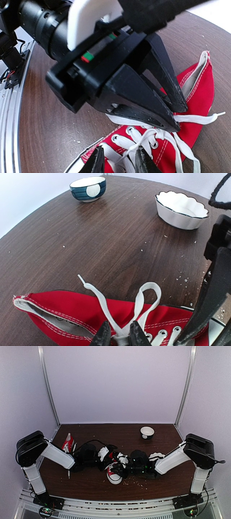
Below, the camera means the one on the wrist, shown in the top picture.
Question: How far is the shoe at column 191, row 104 laterally from where the fingertips are? Use a full sentence.
Answer: The lateral shift required before the jaws line up with the shoe at column 191, row 104 is 8.9 cm right.

Question: How far is the shoe at column 191, row 104 beyond where the jaws currently end, along the gripper axis? Use a full sentence.
Answer: In the pointing direction, the distance still to close between the jaws and the shoe at column 191, row 104 is 4.7 cm.

